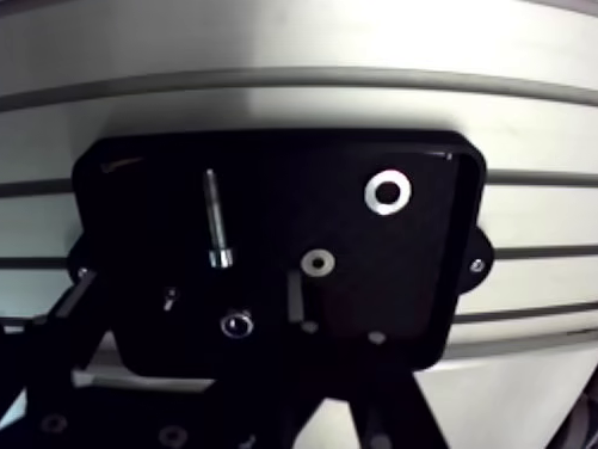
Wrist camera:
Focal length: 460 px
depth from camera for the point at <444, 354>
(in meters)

0.289 m.

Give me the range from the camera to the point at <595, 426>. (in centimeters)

32.8 cm.

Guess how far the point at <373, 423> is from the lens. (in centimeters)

9.6 cm.

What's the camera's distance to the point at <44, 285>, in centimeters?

25.3 cm.

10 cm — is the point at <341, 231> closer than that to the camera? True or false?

False.

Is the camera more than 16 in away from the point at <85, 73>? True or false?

False.

